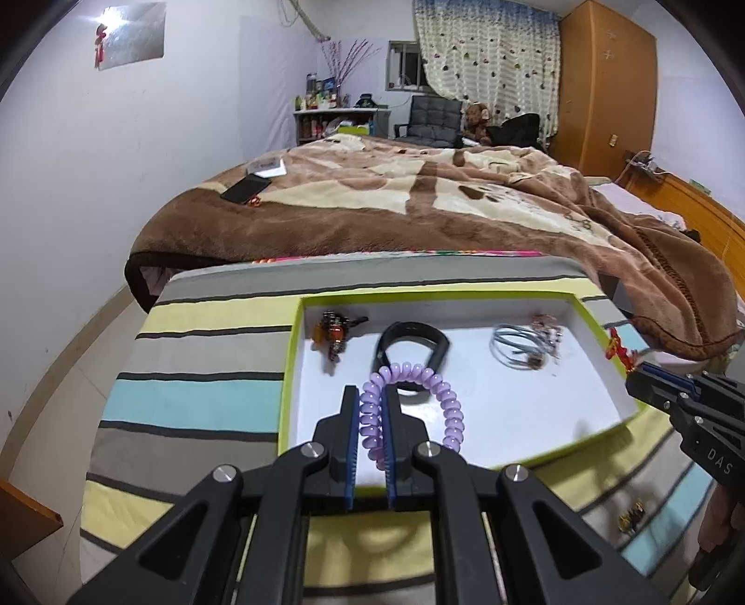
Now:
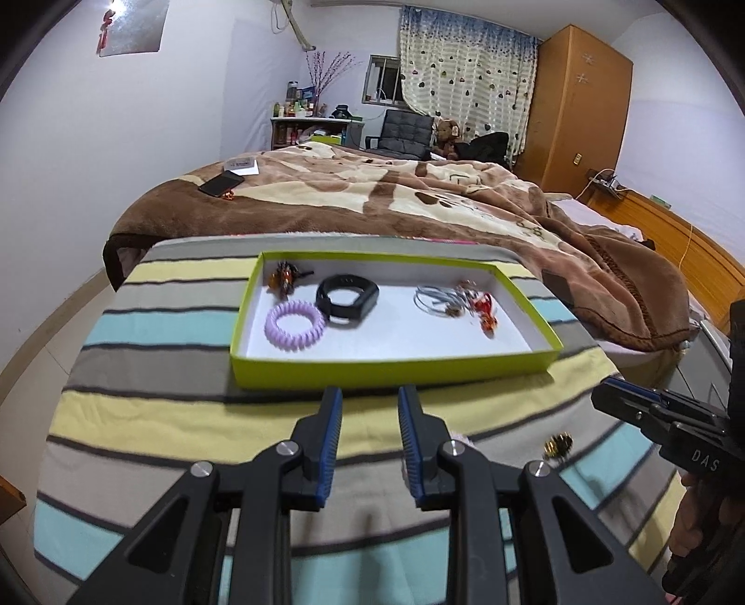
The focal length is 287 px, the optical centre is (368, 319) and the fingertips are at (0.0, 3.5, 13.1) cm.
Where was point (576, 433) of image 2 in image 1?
[646, 498]
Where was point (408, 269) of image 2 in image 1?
[479, 307]
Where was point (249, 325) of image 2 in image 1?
[296, 401]
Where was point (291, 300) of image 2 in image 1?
[344, 362]
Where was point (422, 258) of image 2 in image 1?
[493, 292]
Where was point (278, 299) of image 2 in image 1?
[328, 360]
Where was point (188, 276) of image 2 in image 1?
[213, 324]
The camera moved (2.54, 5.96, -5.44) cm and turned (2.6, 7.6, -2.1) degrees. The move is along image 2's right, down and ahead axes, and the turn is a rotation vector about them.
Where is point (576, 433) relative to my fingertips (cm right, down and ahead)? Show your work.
Match in image 1: (646, 498)
Lens distortion: too large to triangulate
Depth: about 18.6 cm
Right of the camera: about 18.0 cm
Down from the camera: about 9.9 cm
From the fingertips = (right, down, depth) - fingertips = (18.0, 9.9, 18.6) - (0.0, 3.5, 13.1) = (18.0, 6.4, 5.5) cm
Is that point where the fingertips would close? no
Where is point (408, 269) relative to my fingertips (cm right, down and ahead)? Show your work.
Match in image 1: (479, 307)
Lens distortion: small
With the camera's turn undone = (479, 307) rotated by (-2.6, -7.6, 2.1) degrees = (437, 323)
Parallax in y = 323 - 269 = 54 px
Pixels from centre = 323 - 319 = 4 px
Depth = (focal length * move down - pixels from centre * move ahead) / parallax = (287 * 5.96 - 4 * (-5.44)) / 54 = (1710.52 - (-21.76)) / 54 = 1732.28 / 54 = 32.1 cm
Right of the camera = (x - centre x) * depth / focal length = (408 - 368) * 32.1 / 287 = 4.5 cm
Down from the camera = (y - centre y) * depth / focal length = (269 - 319) * 32.1 / 287 = -5.6 cm
From the fingertips = (right, down, depth) - fingertips = (4.5, -5.6, 32.1) - (0.0, 3.5, 13.1) = (4.5, -9.1, 19.0) cm
Is that point where the fingertips would close? no
